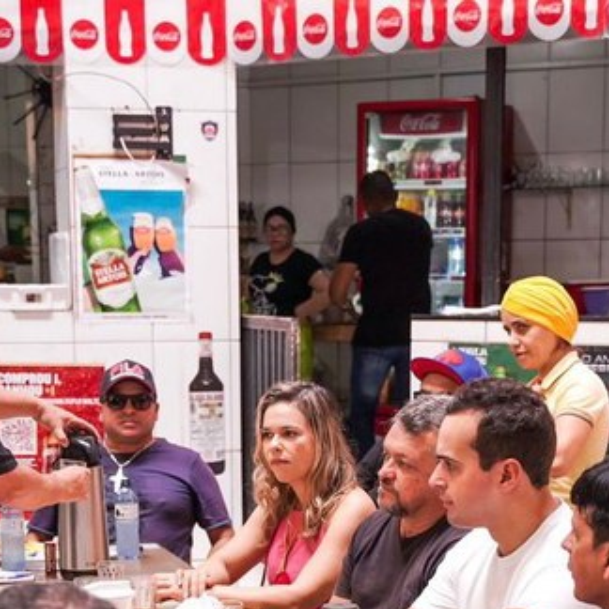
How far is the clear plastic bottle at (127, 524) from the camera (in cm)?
451.6
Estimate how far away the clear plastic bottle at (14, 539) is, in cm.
439.5
